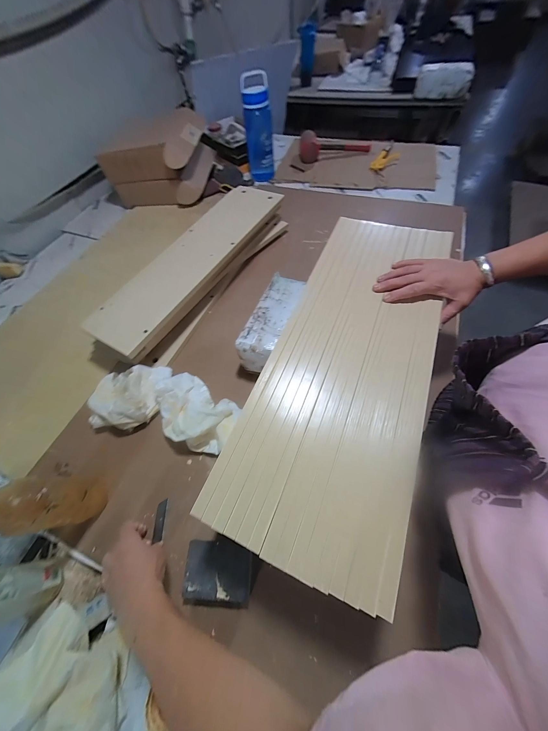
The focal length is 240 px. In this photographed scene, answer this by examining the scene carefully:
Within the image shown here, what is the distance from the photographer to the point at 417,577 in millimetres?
349

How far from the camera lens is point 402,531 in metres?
0.281

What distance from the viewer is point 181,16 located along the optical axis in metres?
1.165

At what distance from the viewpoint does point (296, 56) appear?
167.7 centimetres

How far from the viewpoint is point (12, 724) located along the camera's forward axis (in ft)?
0.846

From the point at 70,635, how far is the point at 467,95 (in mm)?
2661

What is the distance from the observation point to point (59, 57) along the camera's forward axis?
2.668 ft

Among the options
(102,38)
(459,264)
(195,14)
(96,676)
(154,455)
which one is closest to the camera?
(96,676)

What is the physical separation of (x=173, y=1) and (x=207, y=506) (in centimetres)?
202.4

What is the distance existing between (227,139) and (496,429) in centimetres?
152.8

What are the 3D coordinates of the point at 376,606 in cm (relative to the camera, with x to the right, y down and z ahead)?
(10.0, 23.6, 23.4)

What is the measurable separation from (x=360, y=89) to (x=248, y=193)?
1790 millimetres

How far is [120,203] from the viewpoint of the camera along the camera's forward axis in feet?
3.464

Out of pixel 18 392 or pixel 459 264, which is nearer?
pixel 459 264

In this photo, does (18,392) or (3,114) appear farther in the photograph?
(3,114)

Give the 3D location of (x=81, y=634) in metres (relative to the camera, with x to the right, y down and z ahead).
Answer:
(-0.263, 0.366, 0.322)

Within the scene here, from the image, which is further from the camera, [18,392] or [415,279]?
[18,392]

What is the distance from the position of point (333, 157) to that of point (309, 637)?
1611mm

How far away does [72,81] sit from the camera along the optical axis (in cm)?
85.5

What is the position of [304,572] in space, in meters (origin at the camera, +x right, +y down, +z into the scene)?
(0.032, 0.217, 0.251)

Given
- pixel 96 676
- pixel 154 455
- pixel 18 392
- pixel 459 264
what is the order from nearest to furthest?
pixel 96 676
pixel 459 264
pixel 154 455
pixel 18 392

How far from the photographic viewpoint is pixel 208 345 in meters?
0.638

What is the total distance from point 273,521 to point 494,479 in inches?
8.67
